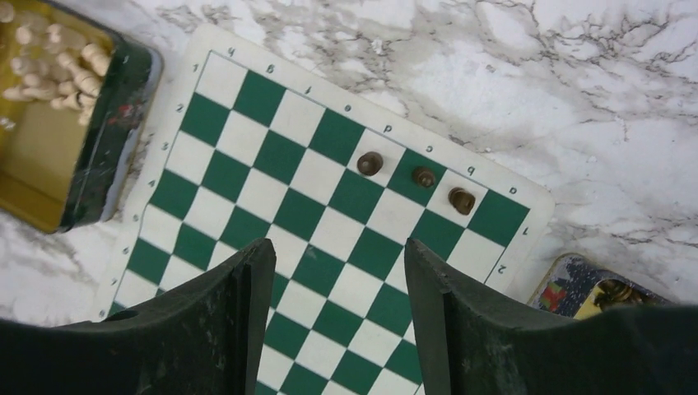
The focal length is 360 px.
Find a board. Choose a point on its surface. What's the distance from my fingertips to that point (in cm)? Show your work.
Where the fingertips would meet: pixel (338, 245), depth: about 14.9 cm
Board: pixel (250, 176), depth: about 31.3 cm
Ahead = object depth - fingertip depth = 31.3 - 14.9 = 16.4 cm
Right of the fingertips: about -8.3 cm
Down from the fingertips: about -3.9 cm
Total distance = sqrt(ahead^2 + right^2 + down^2) = sqrt(16.4^2 + (-8.3)^2 + (-3.9)^2) = 18.8 cm
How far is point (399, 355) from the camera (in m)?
0.32
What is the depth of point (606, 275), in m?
0.24
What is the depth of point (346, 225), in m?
0.31
